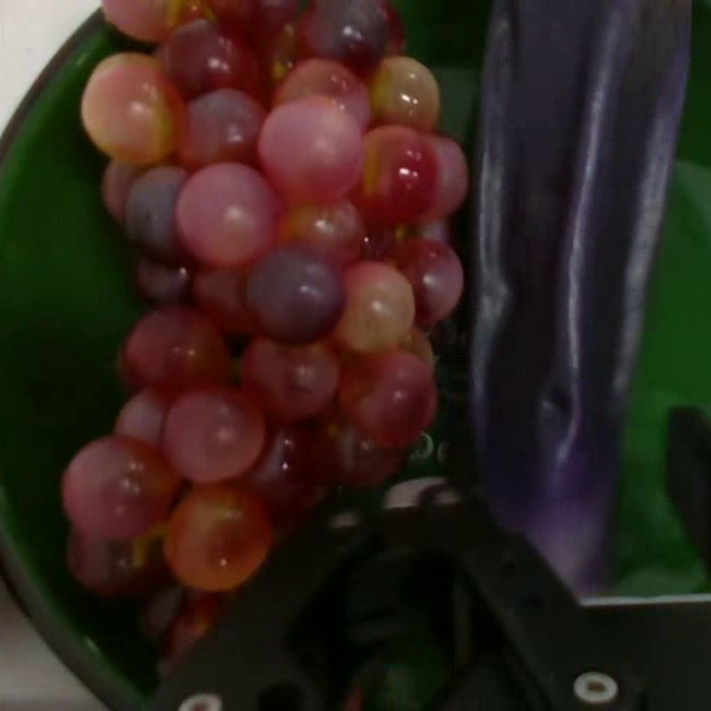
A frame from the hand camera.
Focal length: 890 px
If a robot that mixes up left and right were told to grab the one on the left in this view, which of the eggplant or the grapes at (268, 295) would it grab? the eggplant
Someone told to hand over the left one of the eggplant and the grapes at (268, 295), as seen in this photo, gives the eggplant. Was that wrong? yes
